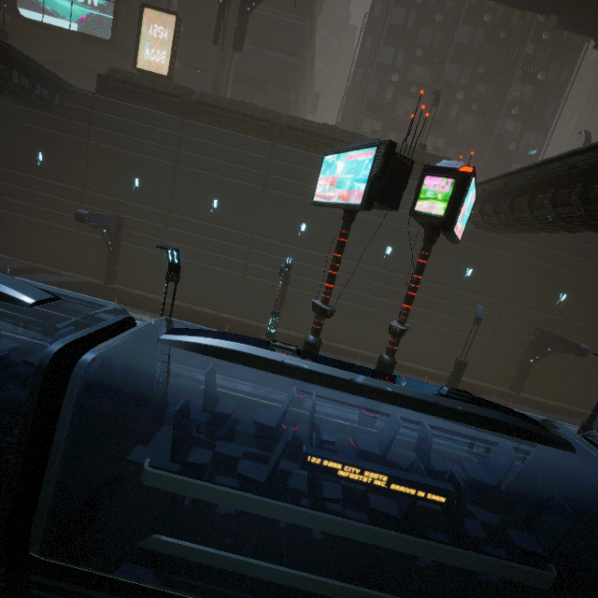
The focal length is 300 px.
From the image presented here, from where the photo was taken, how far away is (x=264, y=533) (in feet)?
18.6

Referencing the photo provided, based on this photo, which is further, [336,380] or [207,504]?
[207,504]

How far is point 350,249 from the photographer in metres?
20.5

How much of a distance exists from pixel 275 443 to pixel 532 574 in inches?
154

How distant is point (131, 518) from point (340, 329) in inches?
690

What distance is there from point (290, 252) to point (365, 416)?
13.3m

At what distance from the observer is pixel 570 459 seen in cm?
523

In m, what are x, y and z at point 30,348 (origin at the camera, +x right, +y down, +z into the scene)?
(-5.38, 0.98, 5.98)

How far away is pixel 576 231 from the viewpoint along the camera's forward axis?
13.5 m

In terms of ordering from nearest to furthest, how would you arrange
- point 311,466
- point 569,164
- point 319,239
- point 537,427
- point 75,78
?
point 311,466
point 537,427
point 569,164
point 319,239
point 75,78

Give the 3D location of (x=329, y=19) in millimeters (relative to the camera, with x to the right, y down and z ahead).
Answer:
(6589, -60719, 64875)

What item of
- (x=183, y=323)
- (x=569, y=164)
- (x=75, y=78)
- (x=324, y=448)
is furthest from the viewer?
(x=75, y=78)

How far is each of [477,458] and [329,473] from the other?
11.0 meters

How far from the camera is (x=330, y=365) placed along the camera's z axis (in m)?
4.48

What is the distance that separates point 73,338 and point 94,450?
1800 mm

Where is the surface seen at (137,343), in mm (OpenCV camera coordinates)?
(-2689, 740, 4988)

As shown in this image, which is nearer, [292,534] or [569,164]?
[292,534]

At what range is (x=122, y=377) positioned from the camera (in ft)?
15.8

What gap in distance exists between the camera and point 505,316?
20.9 meters

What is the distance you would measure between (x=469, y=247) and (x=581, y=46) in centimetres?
2483

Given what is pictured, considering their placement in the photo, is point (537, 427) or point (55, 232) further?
point (55, 232)

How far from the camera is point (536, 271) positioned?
65.7ft

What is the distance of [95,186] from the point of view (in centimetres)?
2042
